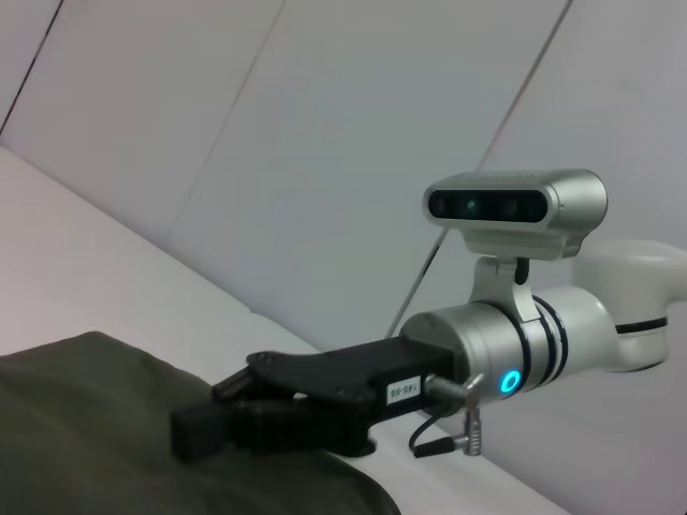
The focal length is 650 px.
Query: The spot at (x=156, y=111) further away than the spot at (x=85, y=237)? (yes/no)
Result: Yes
Query: Out of the spot at (x=94, y=104) and the spot at (x=392, y=159), which is closer in?
Result: The spot at (x=392, y=159)
Query: Check: the spot at (x=243, y=325) nearer than 40 centimetres to camera? (yes/no)
Result: No
Query: Quick one: depth of the spot at (x=530, y=45) in cm?
Result: 85.6 centimetres
Query: Range to the spot at (x=450, y=302) in cm?
Result: 86.1 centimetres
